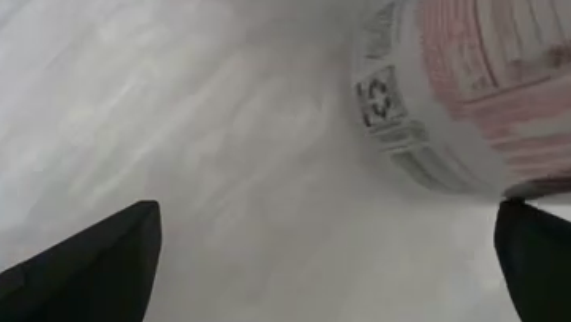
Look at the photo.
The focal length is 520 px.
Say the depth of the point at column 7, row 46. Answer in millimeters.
about 122 mm
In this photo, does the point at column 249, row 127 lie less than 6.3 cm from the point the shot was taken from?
no
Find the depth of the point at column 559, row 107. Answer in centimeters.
about 8.1 cm
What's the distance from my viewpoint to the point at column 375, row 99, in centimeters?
about 12.3 cm
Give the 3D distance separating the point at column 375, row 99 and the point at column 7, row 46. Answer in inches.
about 3.5 in
